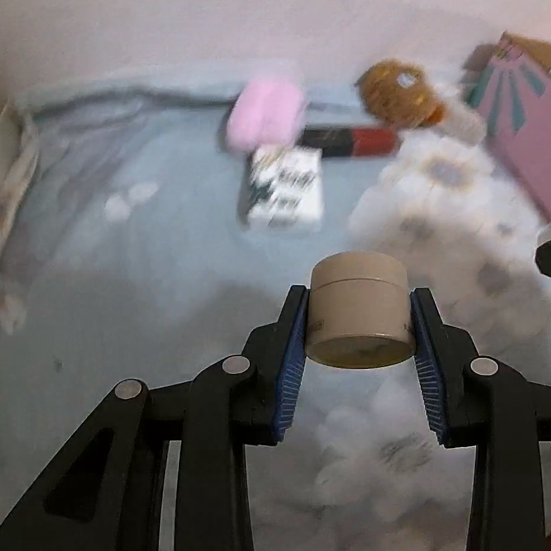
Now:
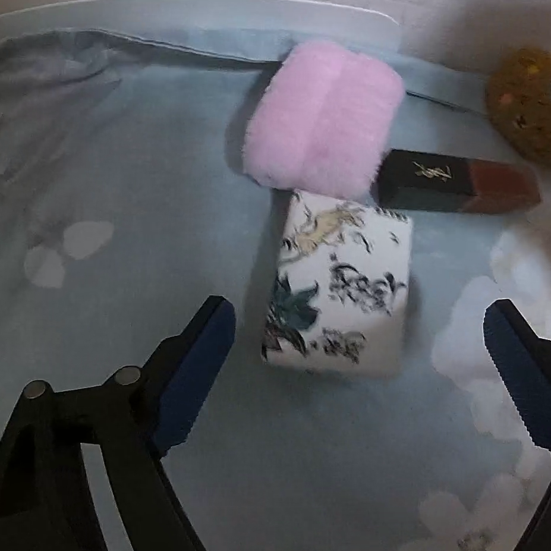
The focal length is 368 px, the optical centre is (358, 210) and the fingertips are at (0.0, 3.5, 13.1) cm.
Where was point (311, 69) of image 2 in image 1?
[256, 91]
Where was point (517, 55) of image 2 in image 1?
[376, 66]
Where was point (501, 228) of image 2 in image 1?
[384, 163]
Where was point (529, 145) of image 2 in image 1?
[394, 115]
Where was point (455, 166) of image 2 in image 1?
[344, 135]
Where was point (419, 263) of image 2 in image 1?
[329, 183]
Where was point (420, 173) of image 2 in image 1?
[321, 137]
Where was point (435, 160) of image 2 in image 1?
[329, 130]
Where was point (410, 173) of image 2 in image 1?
[316, 142]
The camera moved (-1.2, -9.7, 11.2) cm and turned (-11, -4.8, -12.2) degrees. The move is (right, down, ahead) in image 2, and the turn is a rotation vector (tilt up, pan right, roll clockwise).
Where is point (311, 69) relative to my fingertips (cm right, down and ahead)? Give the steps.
In image 1: (256, 91)
Lens distortion: too large to triangulate
Depth by eye ≈ 13.6 cm
Right of the camera ≈ -1.9 cm
Down from the camera ≈ -5.5 cm
Offset = (right, down, depth) - fingertips = (-1.9, -5.5, 13.6) - (0.0, 3.5, 13.1) = (-1.9, -9.0, 0.5) cm
Would closing now pinch that exact spot? no
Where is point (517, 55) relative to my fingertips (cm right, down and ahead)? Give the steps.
In image 1: (376, 66)
Lens distortion: too large to triangulate
Depth by eye ≈ 18.5 cm
Right of the camera ≈ 9.2 cm
Down from the camera ≈ -9.0 cm
Offset = (right, down, depth) - fingertips = (9.2, -9.0, 18.5) - (0.0, 3.5, 13.1) = (9.2, -12.5, 5.4) cm
Would closing now pinch that exact spot? no
